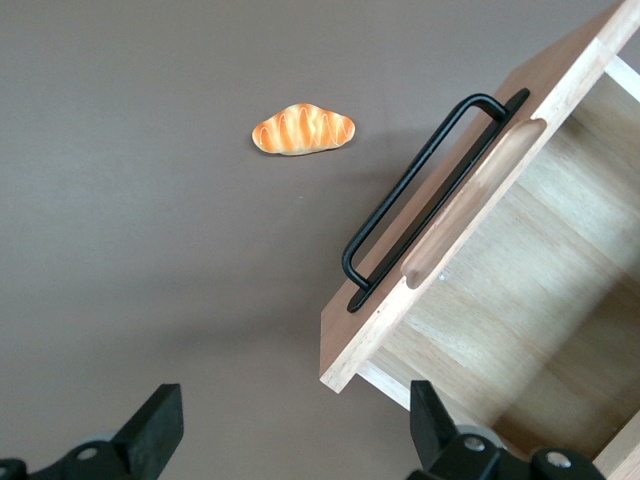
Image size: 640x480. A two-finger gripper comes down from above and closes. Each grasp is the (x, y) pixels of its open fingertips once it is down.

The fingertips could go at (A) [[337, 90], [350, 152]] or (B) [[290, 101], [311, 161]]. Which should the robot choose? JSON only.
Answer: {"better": "B", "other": "slips"}

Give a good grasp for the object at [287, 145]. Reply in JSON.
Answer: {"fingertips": [[299, 98], [311, 161]]}

